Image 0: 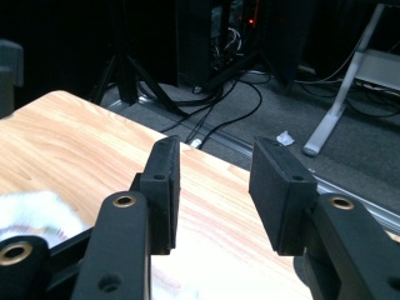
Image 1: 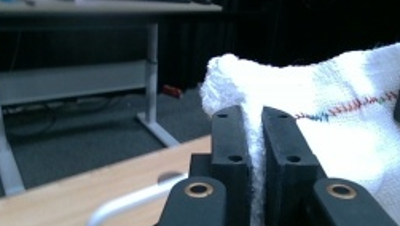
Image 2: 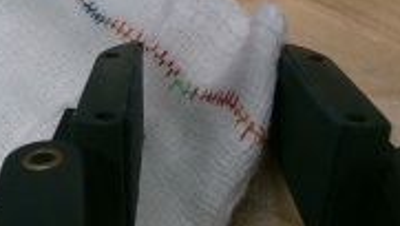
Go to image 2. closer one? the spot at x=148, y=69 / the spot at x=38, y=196 the spot at x=38, y=196
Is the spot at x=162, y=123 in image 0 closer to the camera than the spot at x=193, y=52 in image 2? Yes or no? no
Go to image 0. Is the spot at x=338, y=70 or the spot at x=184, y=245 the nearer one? the spot at x=184, y=245
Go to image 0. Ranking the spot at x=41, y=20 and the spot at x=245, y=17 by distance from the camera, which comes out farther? the spot at x=245, y=17
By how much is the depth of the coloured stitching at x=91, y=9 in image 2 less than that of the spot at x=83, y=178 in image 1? 0.41 m
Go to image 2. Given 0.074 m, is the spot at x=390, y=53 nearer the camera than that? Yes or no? no
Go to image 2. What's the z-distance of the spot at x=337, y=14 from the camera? around 0.13 m
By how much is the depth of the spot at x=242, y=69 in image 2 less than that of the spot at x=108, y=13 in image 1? 1.04 m
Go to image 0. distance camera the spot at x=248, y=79 around 1.83 m
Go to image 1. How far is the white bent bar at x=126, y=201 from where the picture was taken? around 0.48 m
